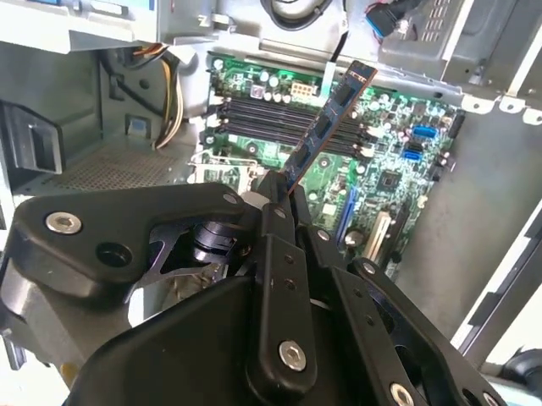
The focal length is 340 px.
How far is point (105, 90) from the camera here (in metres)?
0.329

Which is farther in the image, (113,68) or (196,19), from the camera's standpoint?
(113,68)

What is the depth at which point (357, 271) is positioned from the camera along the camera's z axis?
111 millimetres

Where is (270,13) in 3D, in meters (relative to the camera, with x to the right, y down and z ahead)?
(0.000, -0.165, 0.291)

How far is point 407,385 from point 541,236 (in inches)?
7.51

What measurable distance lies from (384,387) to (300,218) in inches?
3.09

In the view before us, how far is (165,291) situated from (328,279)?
0.864 feet

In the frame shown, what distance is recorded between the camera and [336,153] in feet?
1.098

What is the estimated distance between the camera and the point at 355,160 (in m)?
0.343

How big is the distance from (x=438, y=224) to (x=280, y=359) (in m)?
0.324

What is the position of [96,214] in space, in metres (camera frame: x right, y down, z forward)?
(-0.039, 0.003, 0.076)

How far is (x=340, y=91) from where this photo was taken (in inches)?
5.53

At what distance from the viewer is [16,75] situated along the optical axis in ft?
0.645

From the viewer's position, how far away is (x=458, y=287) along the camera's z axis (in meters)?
0.291

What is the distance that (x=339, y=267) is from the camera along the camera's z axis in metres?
0.108

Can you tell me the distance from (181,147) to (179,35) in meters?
0.153

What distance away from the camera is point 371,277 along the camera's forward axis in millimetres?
110

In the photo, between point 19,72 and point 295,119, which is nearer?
point 19,72

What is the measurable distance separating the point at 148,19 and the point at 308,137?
0.322ft

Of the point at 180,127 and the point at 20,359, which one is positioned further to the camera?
the point at 180,127

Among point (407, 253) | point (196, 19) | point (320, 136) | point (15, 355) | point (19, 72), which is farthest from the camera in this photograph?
point (407, 253)

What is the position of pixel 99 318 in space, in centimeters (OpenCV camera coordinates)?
(-3.3, 2.3, 6.5)

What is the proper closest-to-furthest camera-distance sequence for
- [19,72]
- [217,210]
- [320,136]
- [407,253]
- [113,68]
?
[217,210], [320,136], [19,72], [113,68], [407,253]
